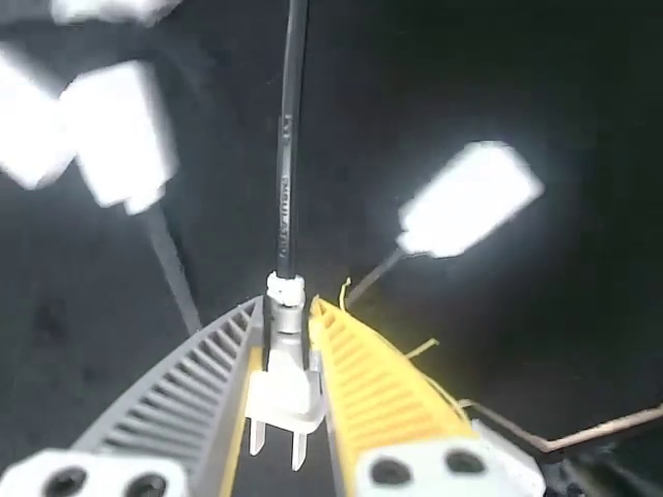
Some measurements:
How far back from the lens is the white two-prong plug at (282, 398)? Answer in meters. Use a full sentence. The white two-prong plug at (282, 398) appears at a camera distance of 0.145 m.
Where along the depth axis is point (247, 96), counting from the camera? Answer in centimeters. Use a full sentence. Looking through the camera, point (247, 96) is about 21.3 cm away.
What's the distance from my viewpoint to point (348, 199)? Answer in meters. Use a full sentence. Point (348, 199) is at a depth of 0.229 m.
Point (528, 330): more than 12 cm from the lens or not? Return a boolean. true
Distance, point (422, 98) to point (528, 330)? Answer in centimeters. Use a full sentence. The estimated distance from point (528, 330) to point (422, 98) is 13.4 cm.
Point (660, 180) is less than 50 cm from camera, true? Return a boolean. true
